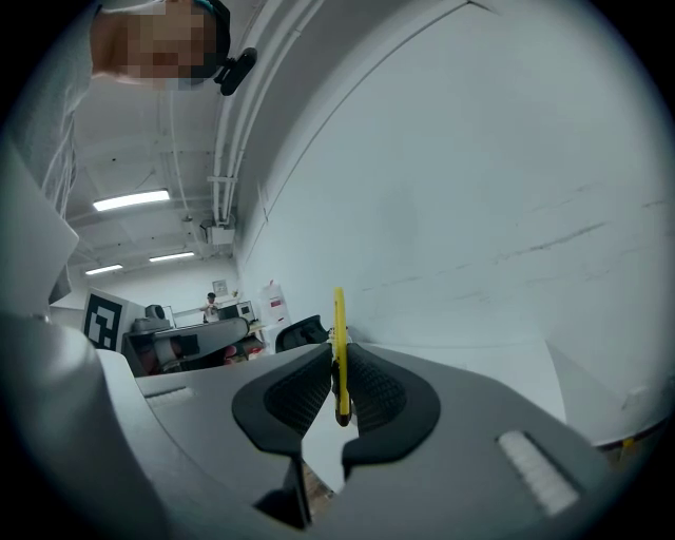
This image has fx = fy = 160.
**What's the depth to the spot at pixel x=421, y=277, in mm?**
approx. 597 mm

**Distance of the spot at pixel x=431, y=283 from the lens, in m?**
approx. 0.565 m

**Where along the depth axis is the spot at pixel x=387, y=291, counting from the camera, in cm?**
approx. 73.0 cm

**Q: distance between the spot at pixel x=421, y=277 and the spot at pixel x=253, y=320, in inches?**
approx. 142.3 in

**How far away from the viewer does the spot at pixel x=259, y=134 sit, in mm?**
approx. 1787 mm

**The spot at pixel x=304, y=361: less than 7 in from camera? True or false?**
true

